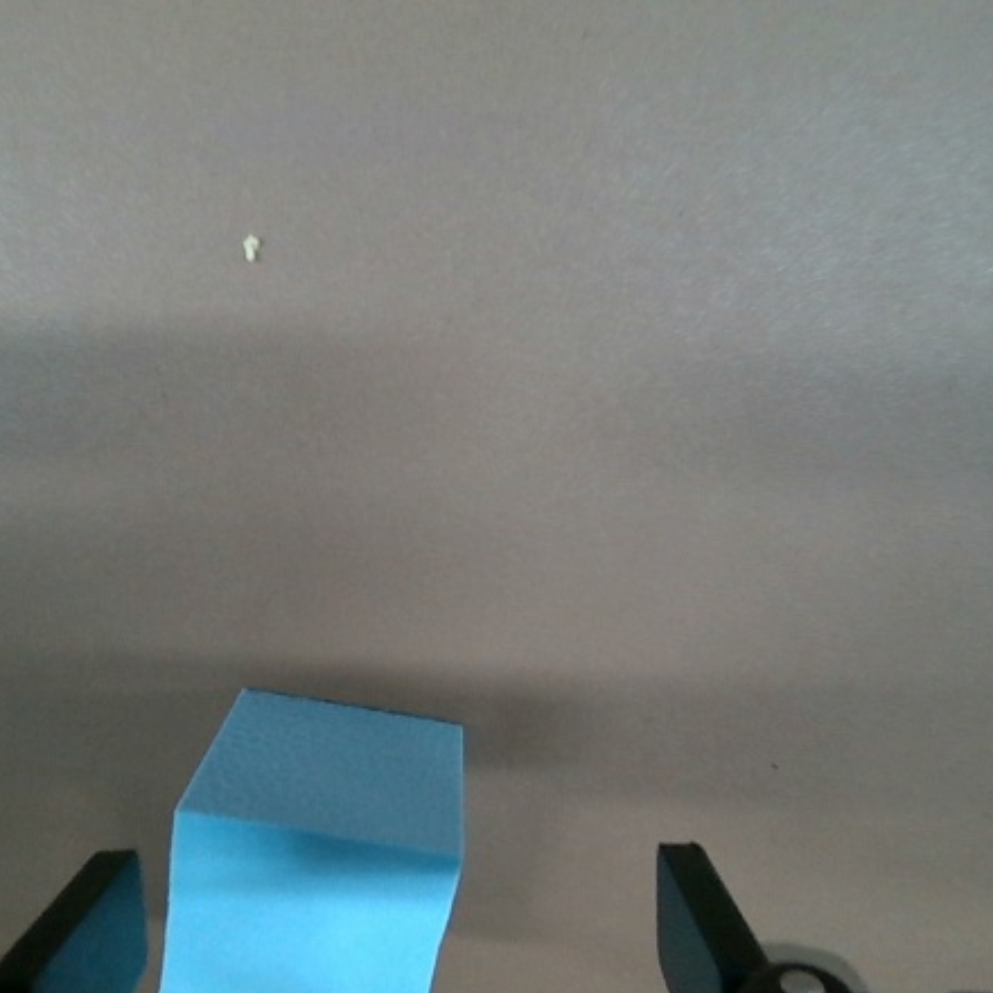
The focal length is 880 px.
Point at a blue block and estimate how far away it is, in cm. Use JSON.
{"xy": [314, 901], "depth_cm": 17.1}
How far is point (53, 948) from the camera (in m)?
0.117
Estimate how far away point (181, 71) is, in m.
0.194
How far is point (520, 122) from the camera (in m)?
0.197
